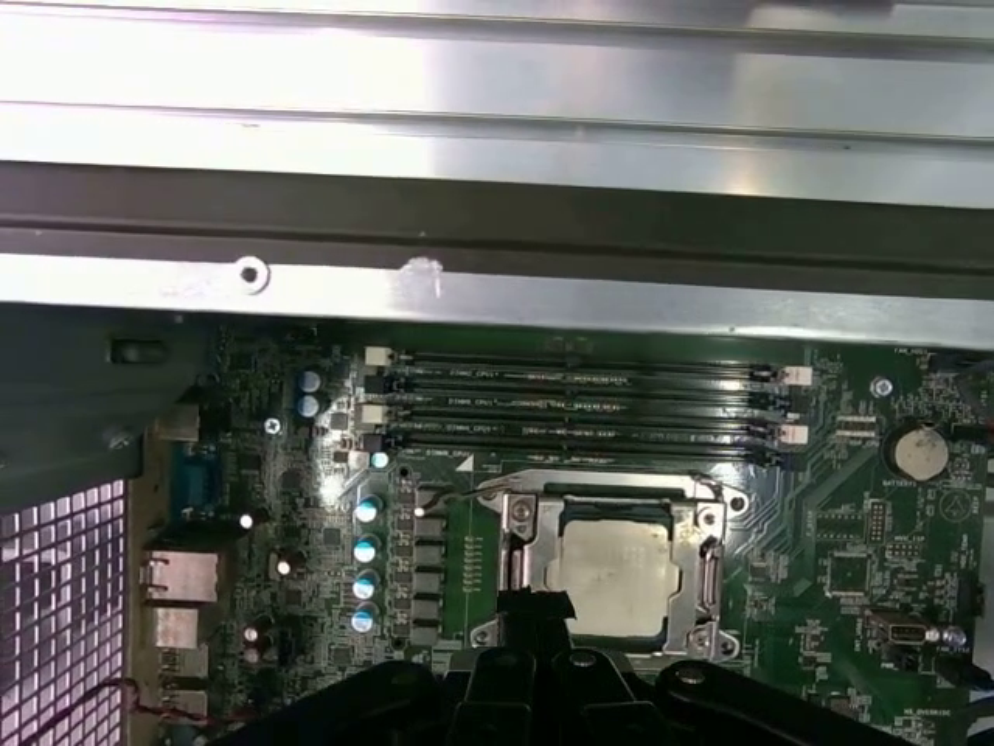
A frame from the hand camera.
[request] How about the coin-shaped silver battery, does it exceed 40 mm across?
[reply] no
